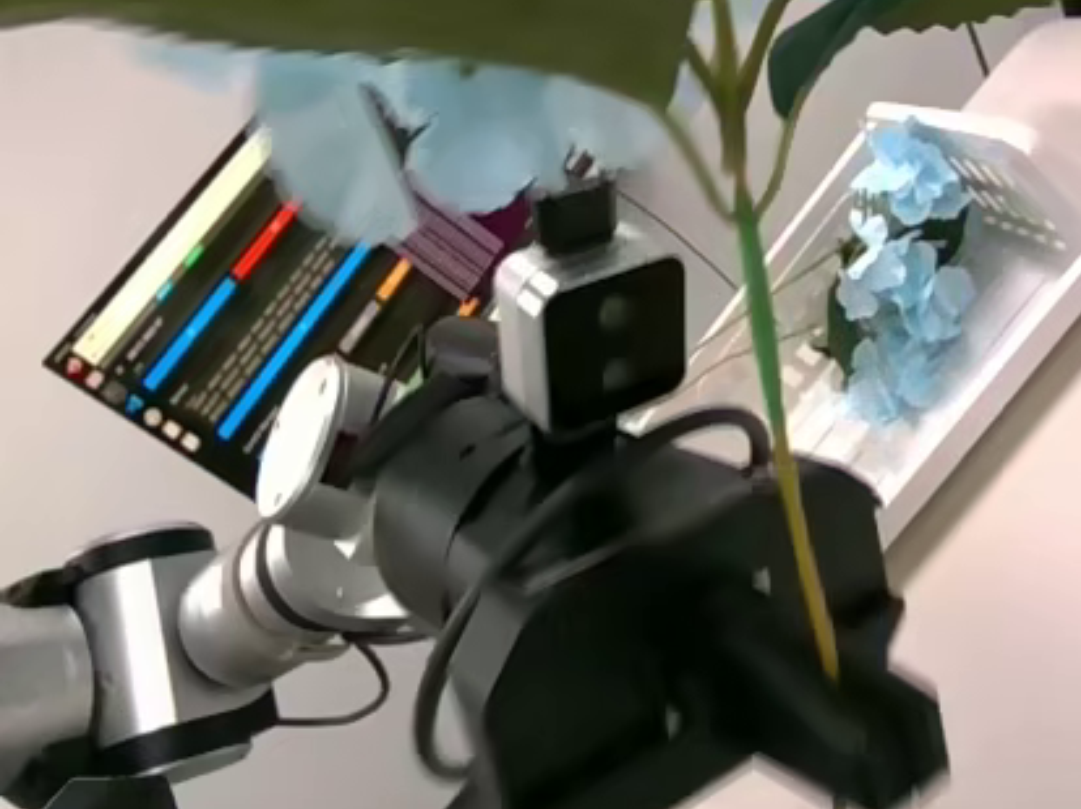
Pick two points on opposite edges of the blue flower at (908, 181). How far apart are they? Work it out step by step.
Real span ≈ 8.2 cm
Edges: (870, 143), (946, 218)
Span in the image = √((946 - 870)² + (218 - 143)²) = 107 px
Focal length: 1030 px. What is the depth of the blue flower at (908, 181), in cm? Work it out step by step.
Depth = focal length · real span / span in the image = 1030 · 8.2 / 107 = 78.9 cm
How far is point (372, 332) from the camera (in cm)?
218.8
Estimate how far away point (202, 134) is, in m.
2.284
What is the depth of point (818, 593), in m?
0.232
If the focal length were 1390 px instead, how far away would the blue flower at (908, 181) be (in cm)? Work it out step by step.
Depth = focal length · real span / span in the image = 1390 · 8.2 / 107 = 106.5 cm
